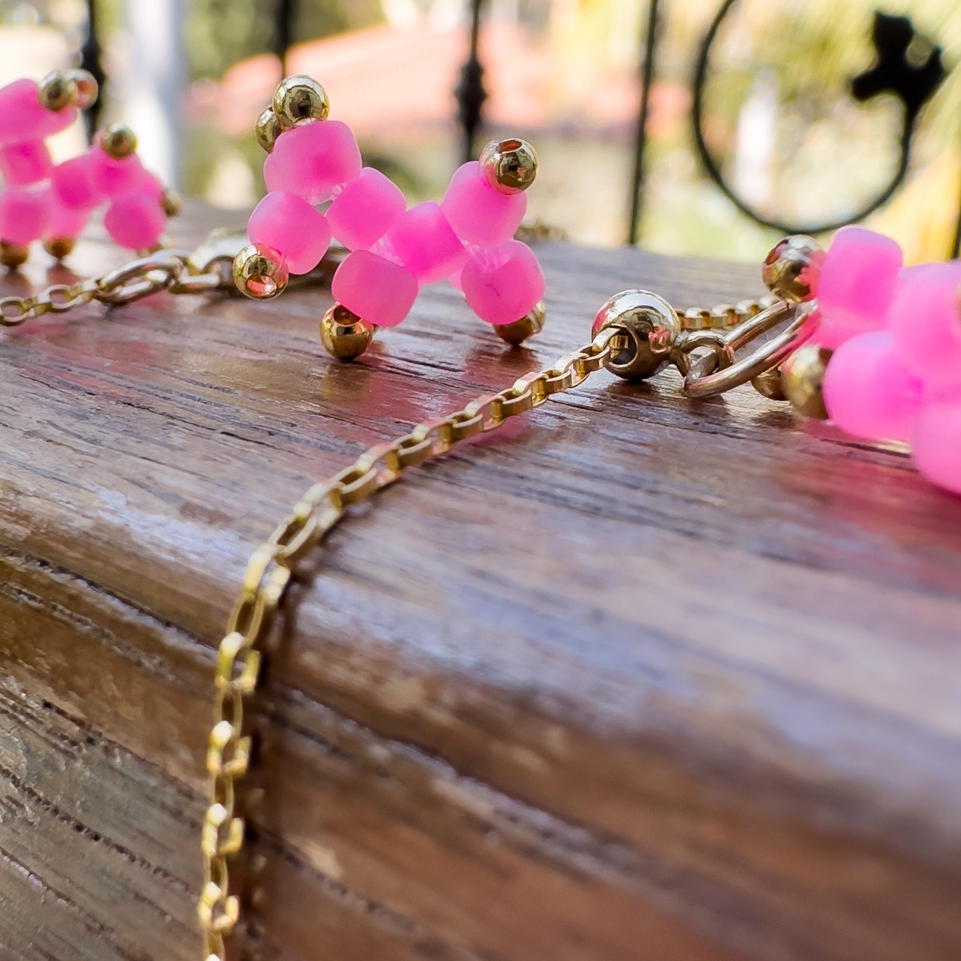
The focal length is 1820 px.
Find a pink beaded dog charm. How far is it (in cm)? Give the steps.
Pixel: (387, 227)
Edges: (265, 189), (544, 279)
Span in the image = sqrt((544 - 265)**2 + (279 - 189)**2) = 293 px
True span ~ 1.3 cm
Distance = focal length * true span / span in the image = 1820 * 1.3 / 293 = 8.1 cm
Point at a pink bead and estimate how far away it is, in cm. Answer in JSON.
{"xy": [939, 328], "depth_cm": 5.8}
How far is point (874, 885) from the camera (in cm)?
4.4
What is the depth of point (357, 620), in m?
0.053
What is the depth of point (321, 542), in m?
0.056
